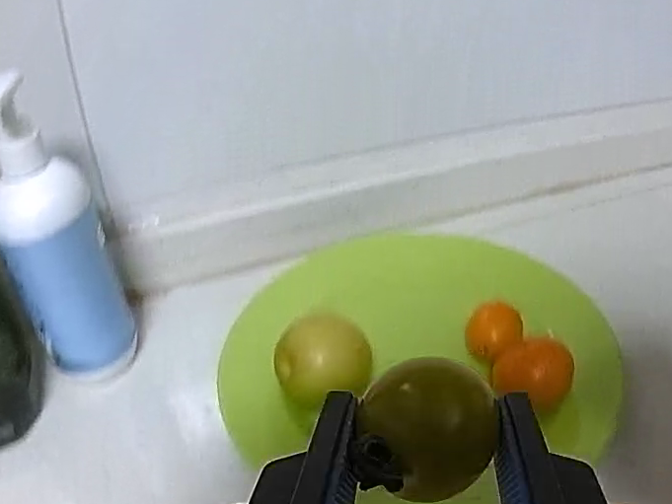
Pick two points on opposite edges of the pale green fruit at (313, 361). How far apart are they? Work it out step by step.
Real size ≈ 5.1 cm
Endpoints: (276, 377), (368, 339)
Size in pixels = √((368 - 276)² + (377 - 339)²) = 100 px
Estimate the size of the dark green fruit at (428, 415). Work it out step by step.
Real size ≈ 2.7 cm
Endpoints: (399, 364), (469, 486)
Size in pixels = √((469 - 399)² + (486 - 364)²) = 141 px
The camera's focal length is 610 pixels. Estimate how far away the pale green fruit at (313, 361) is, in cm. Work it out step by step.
Distance = focal length · real size / size in pixels = 610 · 5.1 / 100 = 31.1 cm
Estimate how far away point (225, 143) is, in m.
0.38
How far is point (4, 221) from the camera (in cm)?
24.9
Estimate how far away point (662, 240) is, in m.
0.45
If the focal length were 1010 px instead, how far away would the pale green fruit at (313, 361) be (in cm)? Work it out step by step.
Distance = focal length · real size / size in pixels = 1010 · 5.1 / 100 = 51.5 cm
